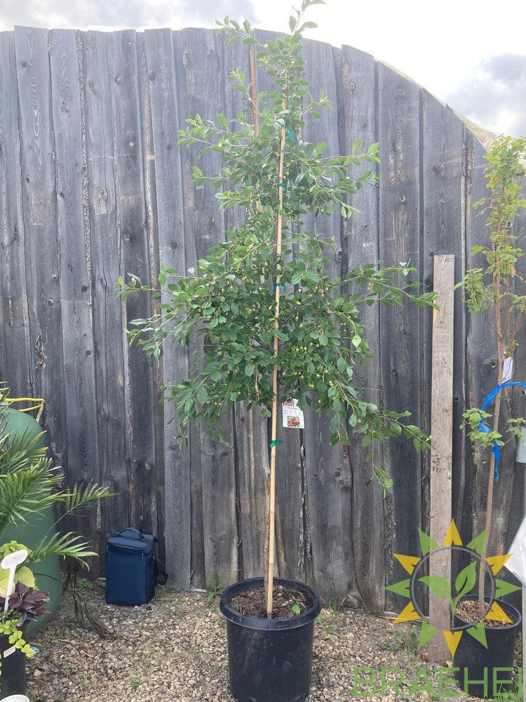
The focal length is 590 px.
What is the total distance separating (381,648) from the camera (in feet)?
8.34

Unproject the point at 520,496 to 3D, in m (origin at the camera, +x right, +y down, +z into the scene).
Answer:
(1.13, 0.64, 2.58)

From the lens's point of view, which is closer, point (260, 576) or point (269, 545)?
point (269, 545)

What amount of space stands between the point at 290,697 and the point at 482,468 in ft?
4.06

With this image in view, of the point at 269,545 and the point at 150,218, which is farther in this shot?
the point at 150,218

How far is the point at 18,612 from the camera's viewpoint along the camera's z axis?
6.98 feet

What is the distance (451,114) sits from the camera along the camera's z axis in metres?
2.56

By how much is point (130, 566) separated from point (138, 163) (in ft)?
6.58

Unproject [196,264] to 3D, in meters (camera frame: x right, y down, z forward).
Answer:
(-0.33, -0.43, 2.91)

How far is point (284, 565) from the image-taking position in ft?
9.57

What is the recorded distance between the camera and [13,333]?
3.19 m

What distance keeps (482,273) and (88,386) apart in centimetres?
203

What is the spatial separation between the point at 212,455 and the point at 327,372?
3.80 feet

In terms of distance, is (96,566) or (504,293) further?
(96,566)

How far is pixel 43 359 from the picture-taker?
3165 mm

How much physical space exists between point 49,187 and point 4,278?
1.81 feet

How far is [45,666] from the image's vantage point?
245 centimetres

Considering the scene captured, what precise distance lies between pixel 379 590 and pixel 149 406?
1.45 meters

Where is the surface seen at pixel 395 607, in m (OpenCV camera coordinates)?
(0.63, 1.22, 2.79)

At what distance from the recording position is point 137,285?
2.94 metres

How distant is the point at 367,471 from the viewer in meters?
2.77
